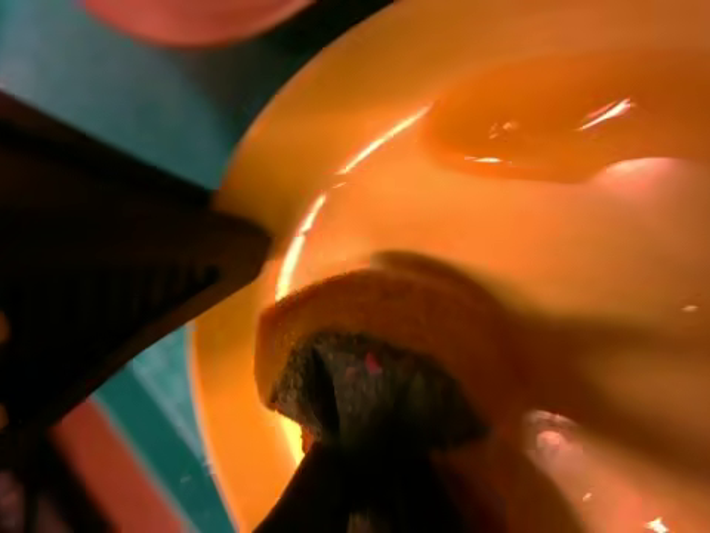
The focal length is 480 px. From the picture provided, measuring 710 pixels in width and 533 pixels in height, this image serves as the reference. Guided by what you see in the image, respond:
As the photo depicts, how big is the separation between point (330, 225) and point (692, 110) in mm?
72

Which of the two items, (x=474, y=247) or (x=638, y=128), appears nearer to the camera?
(x=638, y=128)

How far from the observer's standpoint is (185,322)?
0.347 feet

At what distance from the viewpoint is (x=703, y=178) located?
0.236ft

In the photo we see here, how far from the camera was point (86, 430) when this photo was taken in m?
0.252

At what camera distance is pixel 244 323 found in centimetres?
13.1

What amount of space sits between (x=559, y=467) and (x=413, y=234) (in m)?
0.055

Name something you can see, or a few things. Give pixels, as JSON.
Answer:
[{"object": "sponge", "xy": [385, 339]}]

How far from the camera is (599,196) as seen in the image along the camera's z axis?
0.266ft

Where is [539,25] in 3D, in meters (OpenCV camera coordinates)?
(0.029, -0.038, 0.074)

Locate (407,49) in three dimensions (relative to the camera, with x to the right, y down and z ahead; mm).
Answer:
(9, -37, 81)

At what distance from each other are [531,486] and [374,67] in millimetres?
85

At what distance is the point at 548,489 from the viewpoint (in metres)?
0.094

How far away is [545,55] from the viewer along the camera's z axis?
7.6 cm

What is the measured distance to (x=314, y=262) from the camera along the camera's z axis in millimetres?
118

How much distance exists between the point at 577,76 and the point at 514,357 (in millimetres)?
51
